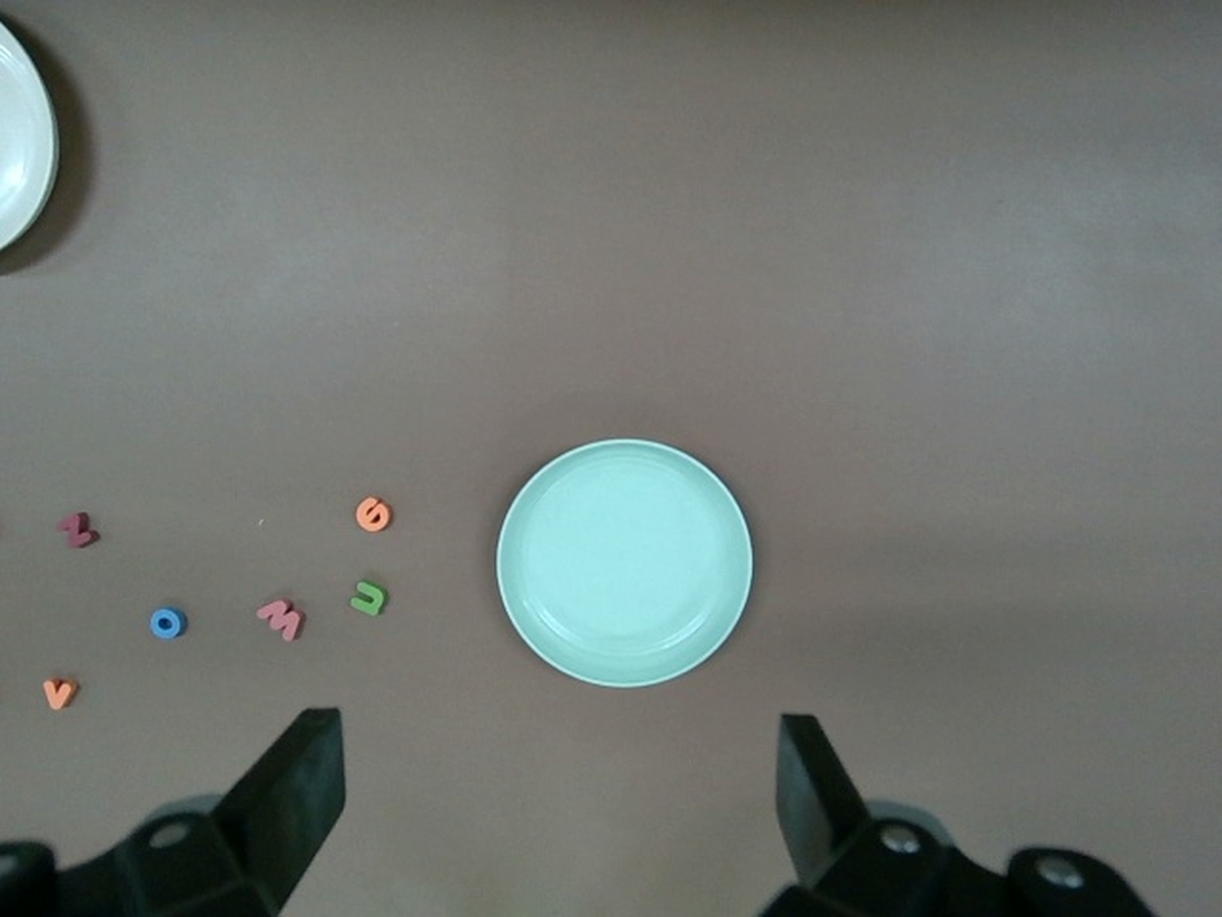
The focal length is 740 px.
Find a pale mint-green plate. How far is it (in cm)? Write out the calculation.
Location: (625, 539)
Opposite edges: (497, 563), (751, 563)
Apparent size = 751 - 497 = 254 px
Real size ≈ 19.9 cm
Distance from the camera = focal length · real size / apparent size = 740 · 19.9 / 254 = 58.0 cm
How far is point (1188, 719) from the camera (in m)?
0.61
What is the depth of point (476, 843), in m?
0.64
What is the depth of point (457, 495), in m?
0.59
